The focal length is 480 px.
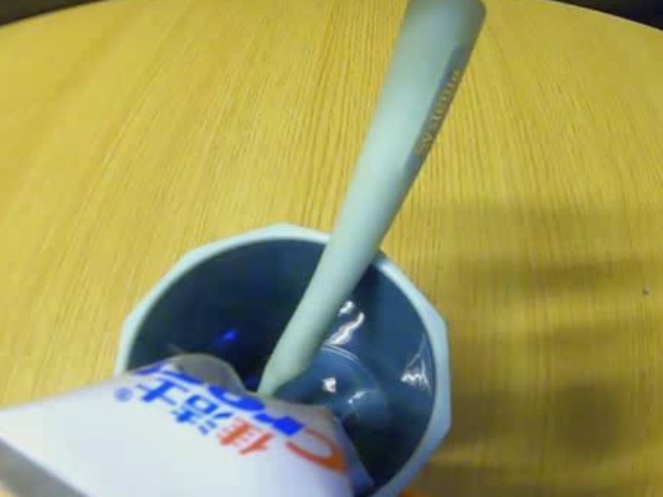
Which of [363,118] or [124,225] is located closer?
[124,225]

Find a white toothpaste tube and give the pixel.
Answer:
(193, 491)

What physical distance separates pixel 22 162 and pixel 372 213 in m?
0.29

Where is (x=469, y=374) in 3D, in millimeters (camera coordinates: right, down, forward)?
(59, 58, 185)

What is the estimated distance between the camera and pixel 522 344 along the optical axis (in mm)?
190

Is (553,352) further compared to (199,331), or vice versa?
(553,352)

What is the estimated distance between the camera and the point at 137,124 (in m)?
0.28

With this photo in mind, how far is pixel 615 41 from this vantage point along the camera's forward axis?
12.73 inches

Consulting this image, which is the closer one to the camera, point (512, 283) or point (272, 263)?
point (272, 263)

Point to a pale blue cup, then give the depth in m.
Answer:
(421,344), 0.103 m

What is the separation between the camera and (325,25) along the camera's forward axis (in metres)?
0.33

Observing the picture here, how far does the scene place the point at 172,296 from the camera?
10.9 centimetres

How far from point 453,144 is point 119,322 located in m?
0.21

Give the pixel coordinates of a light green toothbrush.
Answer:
(377, 183)

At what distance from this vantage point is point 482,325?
0.20m

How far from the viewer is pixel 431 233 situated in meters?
0.22

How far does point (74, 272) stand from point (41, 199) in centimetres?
7.2

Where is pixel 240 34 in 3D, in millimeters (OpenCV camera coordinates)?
(-65, -193, 332)

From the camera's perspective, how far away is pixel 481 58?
0.30 metres

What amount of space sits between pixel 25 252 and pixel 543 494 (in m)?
0.30
